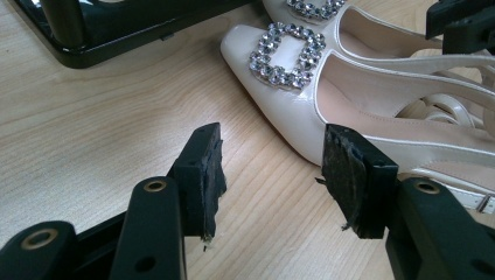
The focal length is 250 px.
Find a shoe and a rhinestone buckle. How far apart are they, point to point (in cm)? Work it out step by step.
Shoe: at (348, 93), depth ≈ 20.8 cm
Rhinestone buckle: at (293, 79), depth ≈ 15.9 cm
Difference in the image plane ≈ 5.4 cm
Depth difference = 20.8 - 15.9 = 4.9 cm
Total distance = √(difference in the image plane² + depth difference²) = √(5.4² + 4.9²) = 7.3 cm
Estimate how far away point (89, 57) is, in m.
0.152
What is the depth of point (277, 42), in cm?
17.0
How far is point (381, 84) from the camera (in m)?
0.188
